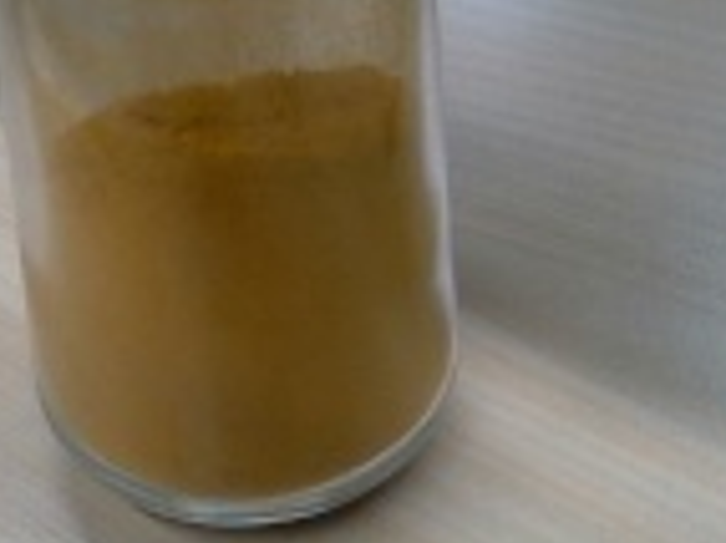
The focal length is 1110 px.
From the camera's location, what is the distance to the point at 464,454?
0.215 metres

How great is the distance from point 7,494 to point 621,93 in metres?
0.209

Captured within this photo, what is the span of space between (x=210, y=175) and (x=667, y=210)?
0.149 m

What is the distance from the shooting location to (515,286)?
258 mm

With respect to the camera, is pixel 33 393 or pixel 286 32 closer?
pixel 286 32

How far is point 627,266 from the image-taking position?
265 mm

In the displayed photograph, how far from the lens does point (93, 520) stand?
0.200 meters

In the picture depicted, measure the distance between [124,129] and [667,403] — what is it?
122mm

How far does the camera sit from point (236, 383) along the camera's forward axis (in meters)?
0.184

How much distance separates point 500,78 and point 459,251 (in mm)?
87

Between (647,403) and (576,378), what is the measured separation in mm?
14

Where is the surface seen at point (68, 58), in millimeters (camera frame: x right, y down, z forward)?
(-45, -33, 163)

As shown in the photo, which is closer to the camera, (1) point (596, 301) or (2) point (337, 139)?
(2) point (337, 139)

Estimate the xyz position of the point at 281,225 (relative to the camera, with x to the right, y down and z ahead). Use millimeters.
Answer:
(-13, -7, 174)

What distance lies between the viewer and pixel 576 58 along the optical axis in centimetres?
34.8

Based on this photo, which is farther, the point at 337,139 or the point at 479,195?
the point at 479,195

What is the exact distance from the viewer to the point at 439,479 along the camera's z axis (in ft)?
0.687

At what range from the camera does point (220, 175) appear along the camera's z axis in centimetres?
16.8

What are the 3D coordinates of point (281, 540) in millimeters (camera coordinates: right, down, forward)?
(-15, 48, 197)

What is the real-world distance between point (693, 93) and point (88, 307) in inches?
8.11

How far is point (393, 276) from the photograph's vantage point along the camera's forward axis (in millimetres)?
190
